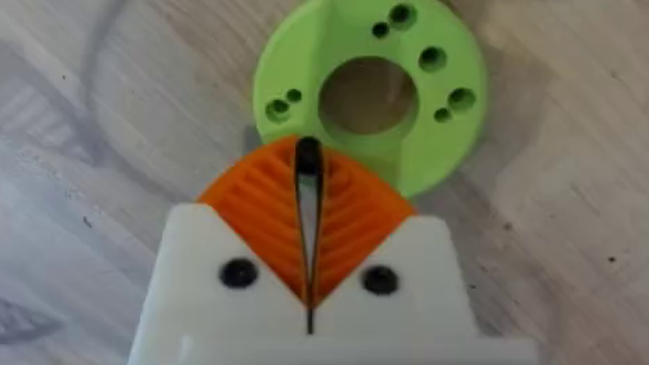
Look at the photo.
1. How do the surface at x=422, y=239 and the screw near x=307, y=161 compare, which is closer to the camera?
surface at x=422, y=239
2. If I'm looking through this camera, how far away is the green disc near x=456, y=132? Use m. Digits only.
0.196
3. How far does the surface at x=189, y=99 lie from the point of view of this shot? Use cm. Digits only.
21.4
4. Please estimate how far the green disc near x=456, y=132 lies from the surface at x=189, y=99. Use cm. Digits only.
11.1
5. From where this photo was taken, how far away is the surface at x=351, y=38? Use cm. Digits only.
18.2
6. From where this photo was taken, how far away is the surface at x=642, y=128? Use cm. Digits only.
21.4
